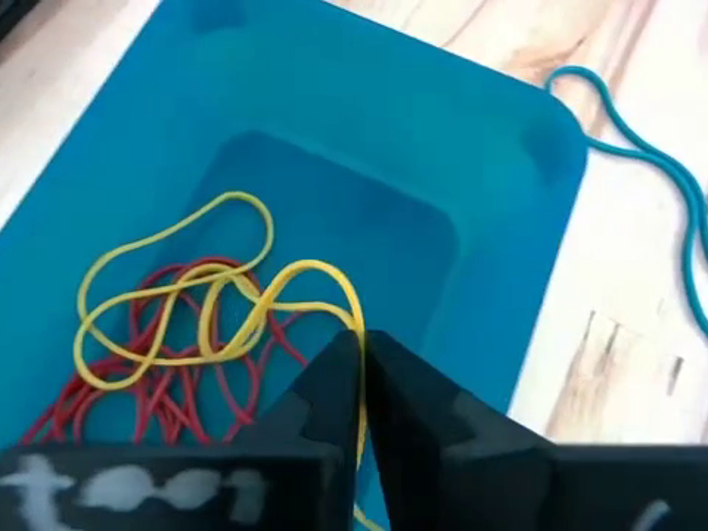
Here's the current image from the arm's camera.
Looking through the camera, point x=350, y=90 is about 16 centimeters away.
Measured from the camera, the teal bin near x=466, y=133 is 16 centimeters away.
In this image, the depth of point x=428, y=132 is roughly 16 centimeters.
Looking through the camera, point x=101, y=303 is about 15 centimeters away.
The actual distance between the teal bin near x=466, y=133 and point x=350, y=90 is close to 4 centimeters.
In camera coordinates, point x=376, y=195 has a depth of 19 centimeters.
